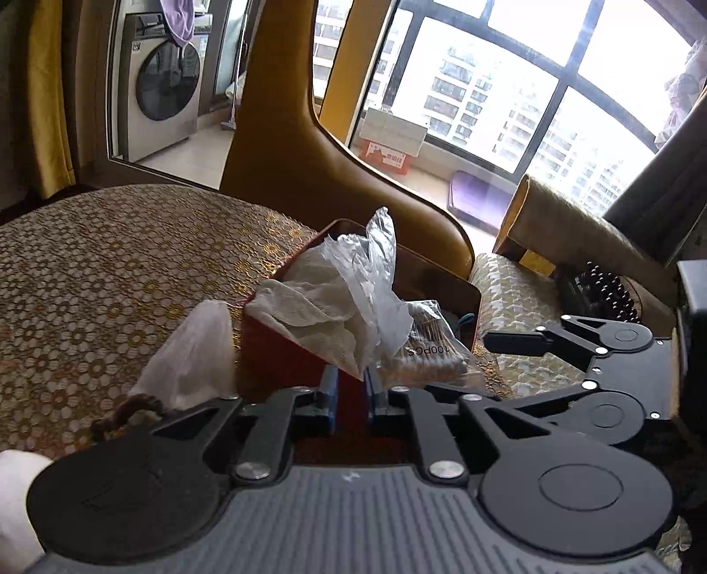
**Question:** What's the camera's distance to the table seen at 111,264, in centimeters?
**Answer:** around 29.2 cm

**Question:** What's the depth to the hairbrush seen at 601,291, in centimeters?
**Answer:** around 47.2 cm

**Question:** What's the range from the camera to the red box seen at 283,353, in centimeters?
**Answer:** around 23.6 cm

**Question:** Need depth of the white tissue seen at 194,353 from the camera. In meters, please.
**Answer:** around 0.235 m

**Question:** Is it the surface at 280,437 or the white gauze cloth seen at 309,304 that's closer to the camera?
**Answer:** the surface at 280,437

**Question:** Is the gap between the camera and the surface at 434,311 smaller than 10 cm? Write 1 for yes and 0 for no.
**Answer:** 0

